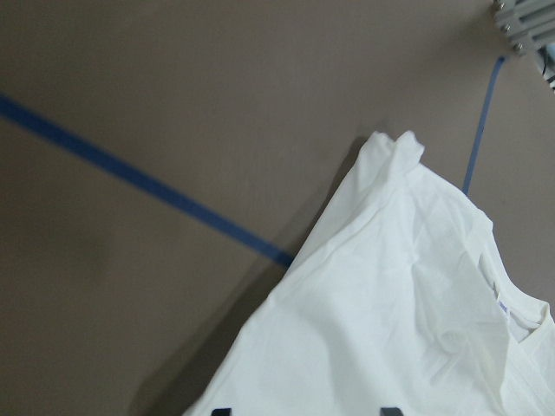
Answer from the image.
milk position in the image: Not in the image
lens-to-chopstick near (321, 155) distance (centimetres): Not in this picture
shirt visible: Yes
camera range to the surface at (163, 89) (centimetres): 23.8
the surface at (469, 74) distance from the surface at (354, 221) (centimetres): 25.0
